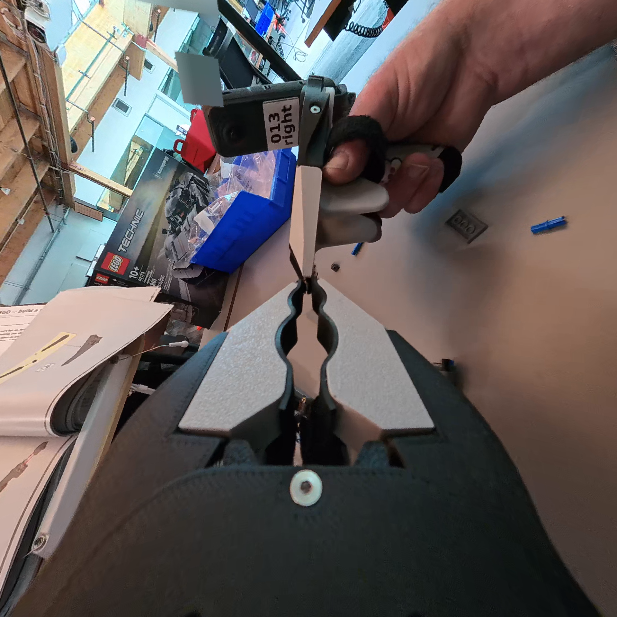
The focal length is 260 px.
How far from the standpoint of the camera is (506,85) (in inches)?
6.57

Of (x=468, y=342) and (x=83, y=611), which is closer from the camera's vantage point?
(x=83, y=611)

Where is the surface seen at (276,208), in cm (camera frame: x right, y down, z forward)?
(-5.9, -18.2, 47.1)

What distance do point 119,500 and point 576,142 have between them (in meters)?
0.281

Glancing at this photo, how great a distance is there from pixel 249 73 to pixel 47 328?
8.271ft

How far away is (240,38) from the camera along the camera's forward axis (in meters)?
2.462

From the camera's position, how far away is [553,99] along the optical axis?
0.187m

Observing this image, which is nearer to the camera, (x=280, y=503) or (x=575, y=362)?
(x=280, y=503)

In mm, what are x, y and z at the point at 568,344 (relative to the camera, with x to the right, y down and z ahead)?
(140, 19, 139)

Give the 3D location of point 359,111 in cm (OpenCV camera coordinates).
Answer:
(3.3, -12.6, 16.6)

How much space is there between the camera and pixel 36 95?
406.8 centimetres

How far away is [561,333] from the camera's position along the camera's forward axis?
0.143 m

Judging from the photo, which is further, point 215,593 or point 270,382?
point 270,382

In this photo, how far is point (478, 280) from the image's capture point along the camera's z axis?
0.187 meters

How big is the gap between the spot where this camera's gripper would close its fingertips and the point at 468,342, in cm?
11.9

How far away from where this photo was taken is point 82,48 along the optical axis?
4805 mm

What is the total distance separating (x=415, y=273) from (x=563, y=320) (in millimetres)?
106

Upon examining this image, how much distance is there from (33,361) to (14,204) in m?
7.230

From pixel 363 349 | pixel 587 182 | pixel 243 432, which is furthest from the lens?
pixel 587 182

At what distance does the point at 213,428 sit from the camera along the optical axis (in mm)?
64

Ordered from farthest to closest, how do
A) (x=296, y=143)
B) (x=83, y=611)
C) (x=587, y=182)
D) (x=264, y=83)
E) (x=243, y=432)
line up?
1. (x=264, y=83)
2. (x=296, y=143)
3. (x=587, y=182)
4. (x=243, y=432)
5. (x=83, y=611)

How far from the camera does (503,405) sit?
152mm

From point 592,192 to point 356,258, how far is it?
18.7cm

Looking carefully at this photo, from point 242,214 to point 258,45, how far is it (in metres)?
1.227

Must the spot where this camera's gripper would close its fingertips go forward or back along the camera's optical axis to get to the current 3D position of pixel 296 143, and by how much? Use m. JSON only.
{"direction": "forward", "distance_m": 0.086}

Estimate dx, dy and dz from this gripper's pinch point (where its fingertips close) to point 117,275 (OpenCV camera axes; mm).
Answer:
(-389, -52, 375)

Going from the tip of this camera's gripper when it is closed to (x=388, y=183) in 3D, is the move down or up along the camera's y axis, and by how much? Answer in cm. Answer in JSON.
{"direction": "up", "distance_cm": 7.6}
